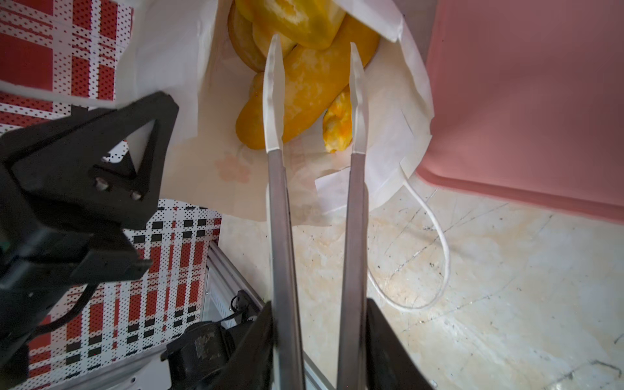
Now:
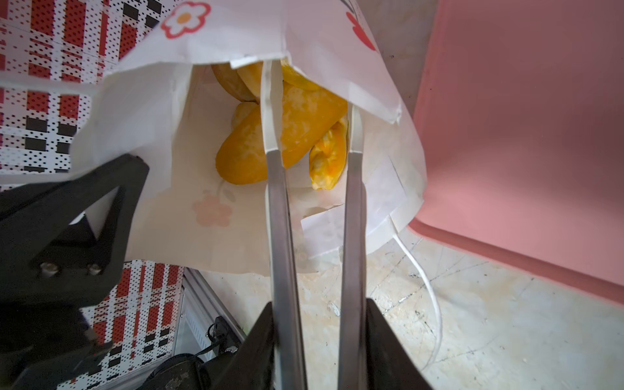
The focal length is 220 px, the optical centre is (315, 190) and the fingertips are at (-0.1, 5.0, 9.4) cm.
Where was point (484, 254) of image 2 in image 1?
[500, 195]
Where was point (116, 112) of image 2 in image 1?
[151, 48]
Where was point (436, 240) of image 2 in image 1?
[451, 188]
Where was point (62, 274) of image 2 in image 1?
[112, 190]
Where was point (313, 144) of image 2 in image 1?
[326, 107]
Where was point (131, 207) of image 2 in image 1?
[164, 143]
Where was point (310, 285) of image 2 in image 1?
[326, 250]
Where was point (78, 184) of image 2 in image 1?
[122, 112]
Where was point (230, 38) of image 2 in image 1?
out of view
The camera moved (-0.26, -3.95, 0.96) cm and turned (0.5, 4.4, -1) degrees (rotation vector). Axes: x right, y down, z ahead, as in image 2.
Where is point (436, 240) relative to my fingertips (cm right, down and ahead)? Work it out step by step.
Match in image 1: (451, 188)
Lens distortion: small, but non-square pixels can throw off triangulation
Depth by eye ≈ 19.4 cm
Right of the camera ≈ 10.7 cm
Down from the camera ≈ 4.1 cm
Offset = (right, down, depth) − fingertips = (10.7, 4.1, 19.4) − (-0.1, 5.0, 9.4) = (10.8, -0.9, 10.0) cm
Between the fingers? no
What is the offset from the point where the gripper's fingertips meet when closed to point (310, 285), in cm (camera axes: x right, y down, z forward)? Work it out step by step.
Match in image 1: (326, 250)
Lens distortion: small, but non-square pixels can throw off triangulation
Depth by eye ≈ 30.6 cm
Right of the camera ≈ -0.8 cm
Down from the camera ≈ 12.3 cm
Offset = (right, down, depth) − fingertips = (-0.8, 12.3, 30.6) − (-0.1, 5.0, 9.4) = (-0.7, 7.3, 21.2) cm
Between the fingers? no
